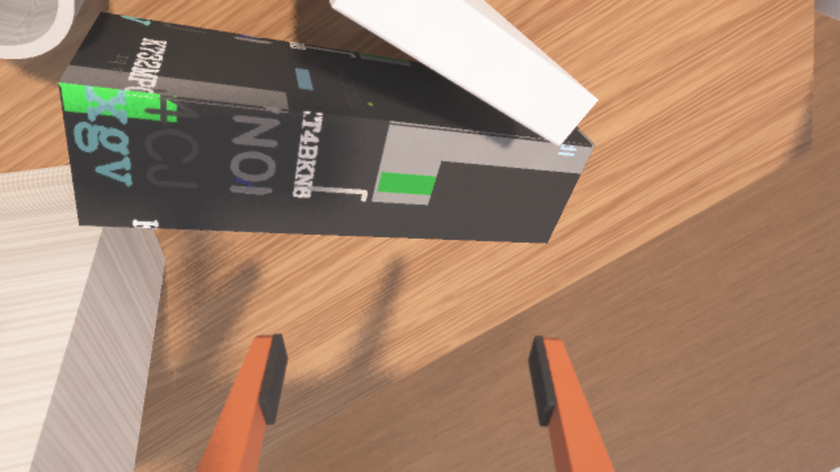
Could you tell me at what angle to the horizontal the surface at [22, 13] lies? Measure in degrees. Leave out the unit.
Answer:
87
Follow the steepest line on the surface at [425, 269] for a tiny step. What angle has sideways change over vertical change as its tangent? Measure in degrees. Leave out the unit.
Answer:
90
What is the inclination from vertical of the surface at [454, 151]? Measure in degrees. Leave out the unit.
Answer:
90
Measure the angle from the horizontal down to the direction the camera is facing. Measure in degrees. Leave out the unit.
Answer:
48
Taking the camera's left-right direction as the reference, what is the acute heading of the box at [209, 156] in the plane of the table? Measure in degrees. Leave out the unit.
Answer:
15
